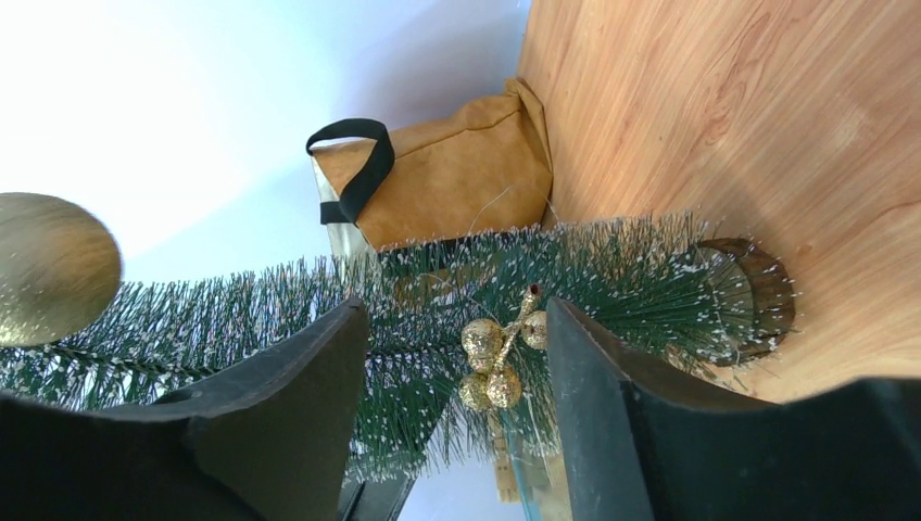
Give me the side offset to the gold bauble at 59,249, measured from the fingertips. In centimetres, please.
10.1 to the left
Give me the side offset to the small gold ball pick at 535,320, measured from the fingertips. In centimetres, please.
3.9 to the right
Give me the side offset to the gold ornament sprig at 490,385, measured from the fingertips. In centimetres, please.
2.0 to the right
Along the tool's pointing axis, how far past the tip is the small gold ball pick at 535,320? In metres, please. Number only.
0.022
